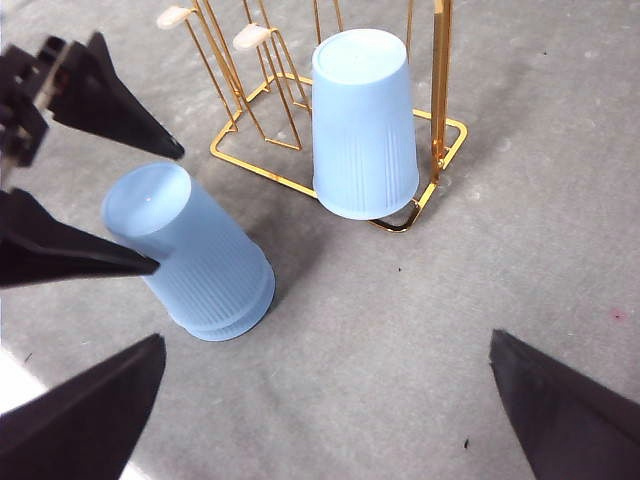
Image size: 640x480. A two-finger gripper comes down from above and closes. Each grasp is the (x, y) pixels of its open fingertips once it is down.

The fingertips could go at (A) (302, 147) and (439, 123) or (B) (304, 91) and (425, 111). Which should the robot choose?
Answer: B

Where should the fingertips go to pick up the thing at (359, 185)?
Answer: [[299, 121], [429, 94]]

